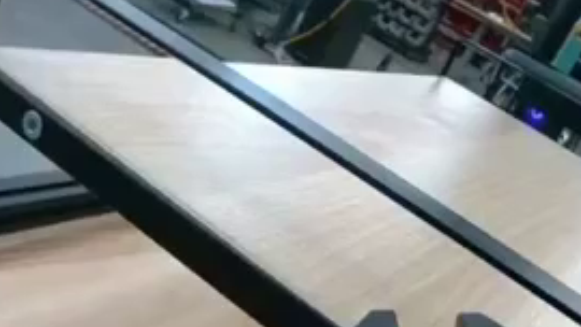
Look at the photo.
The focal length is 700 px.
Say how far pixel (x=115, y=115) is from pixel (x=233, y=259). Give it in cm. -> Approximately 7.4 cm.
So how far away from us is pixel (x=115, y=115) in this picture (cm)? -> It's about 22.4 cm away.
what is distance of pixel (x=267, y=274) to the camera
Give it in cm. -> Approximately 17.1 cm.
